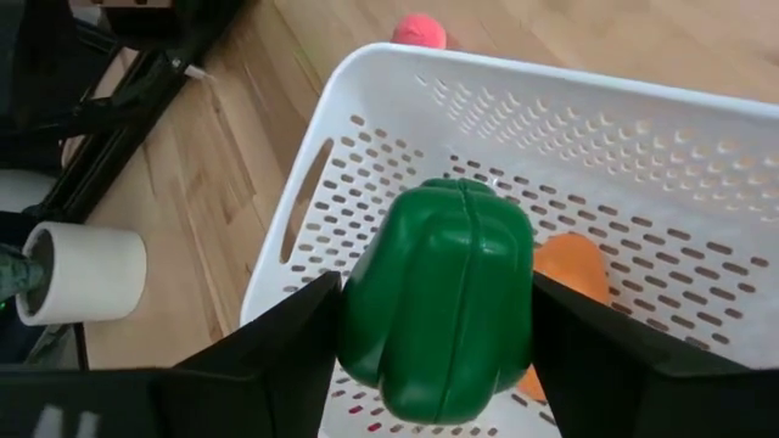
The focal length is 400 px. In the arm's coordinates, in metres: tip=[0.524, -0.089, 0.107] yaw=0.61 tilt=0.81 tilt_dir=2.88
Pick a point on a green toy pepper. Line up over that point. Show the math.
Green toy pepper: at (438, 299)
Where the gripper would land: (435, 286)
Error right in the image ≈ 0.013 m
Error up in the image ≈ -0.004 m
Image right, in the arm's axes = (cos(yaw), sin(yaw)) = (cos(0.61), sin(0.61)) = (0.820, 0.573)
Image up, in the arm's axes = (-sin(yaw), cos(yaw)) = (-0.573, 0.820)
Move = error right × image right + error up × image up = 0.013 × (0.820, 0.573) + (-0.004) × (-0.573, 0.820) = (0.013, 0.004) m
New position = tip + move = (0.524, -0.089) + (0.013, 0.004) = (0.537, -0.085) m
Length of the move = √(0.013² + 0.004²) = 0.014 m
Lined up before moving (within 0.02 m)? 0.014 < 0.02, so yes
